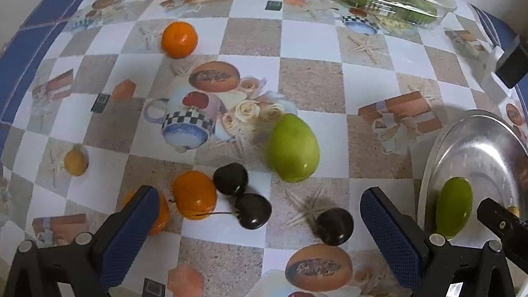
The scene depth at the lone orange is 23.2 centimeters.
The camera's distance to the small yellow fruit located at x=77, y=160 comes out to 18.1 centimeters.
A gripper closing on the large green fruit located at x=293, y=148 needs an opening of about 4.5 centimeters.
